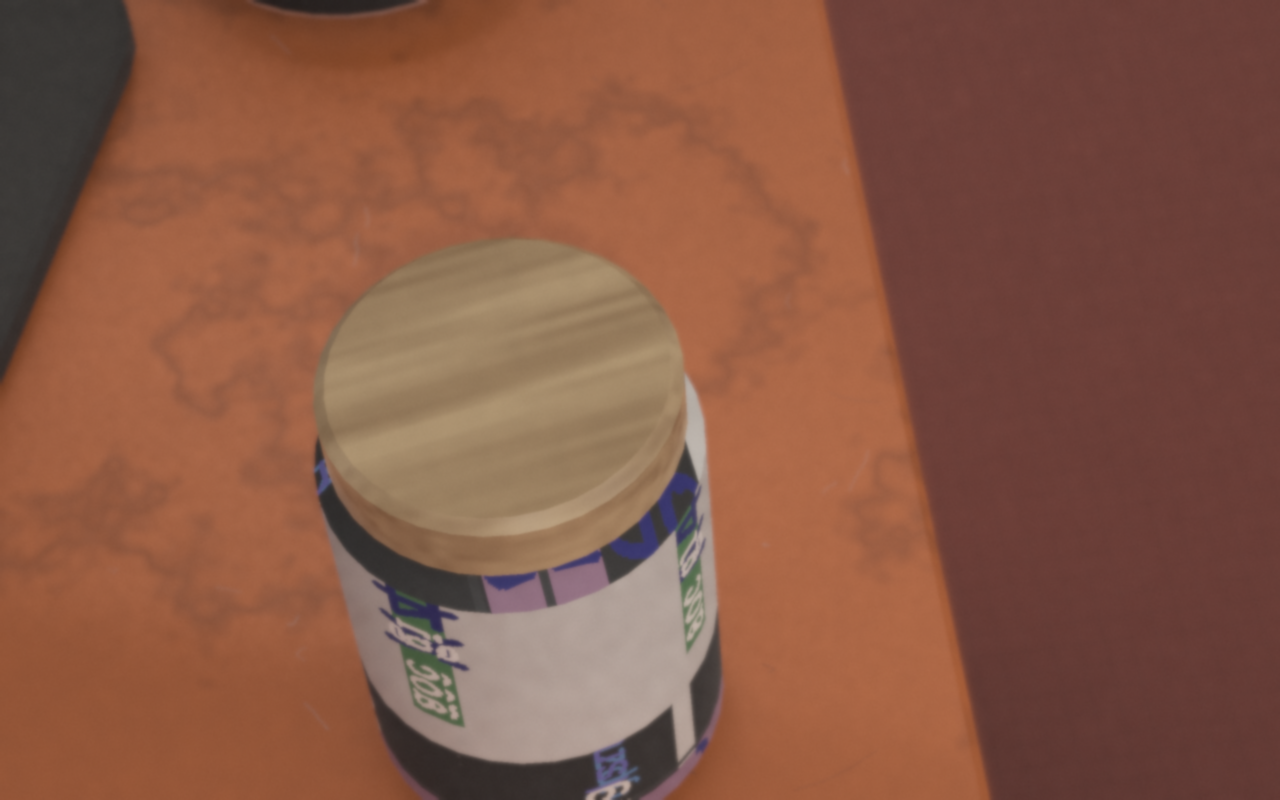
Prompt: Identify the one closer to the camera: the surface at (972, 150) or the jar @ (522, 524).
Response: jar @ (522, 524)

Prompt: Estimate how far the surface at (662, 300) lies from the jar @ (522, 524) in the physical scene. In centimeters, please. Number only.
Response: 15.9

Prompt: How far back from the lens is the surface at (571, 558) in centimeters? Number only.
Response: 45.5

Prompt: What depth would a depth sensor at the camera report for the surface at (666, 91) in centimeters? Number only.
Response: 63.3

